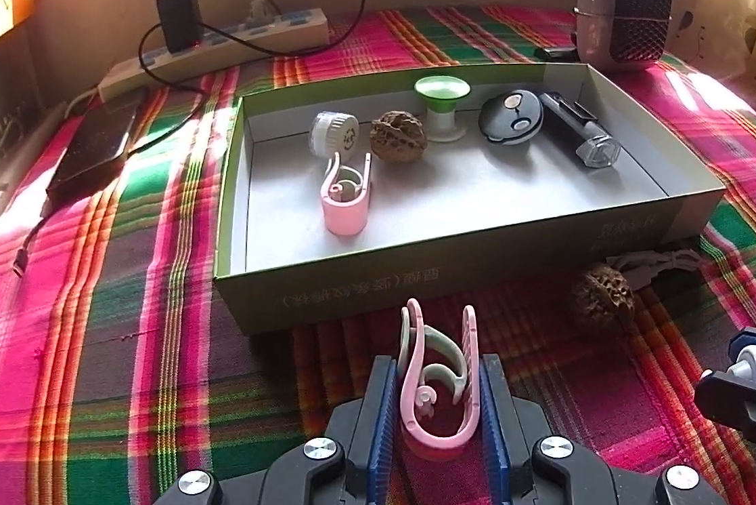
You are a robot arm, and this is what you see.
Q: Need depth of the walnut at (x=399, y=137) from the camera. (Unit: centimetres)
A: Depth: 20.9 centimetres.
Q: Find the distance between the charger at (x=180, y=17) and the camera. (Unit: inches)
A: Close to 12.1 inches.
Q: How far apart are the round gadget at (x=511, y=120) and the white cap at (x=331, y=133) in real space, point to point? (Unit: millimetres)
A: roughly 105 millimetres
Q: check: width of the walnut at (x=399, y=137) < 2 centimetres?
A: No.
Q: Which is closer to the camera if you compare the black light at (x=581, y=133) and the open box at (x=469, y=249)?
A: Pretty sure it's the open box.
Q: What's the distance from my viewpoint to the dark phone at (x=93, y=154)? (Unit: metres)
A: I'd estimate 0.226 metres.
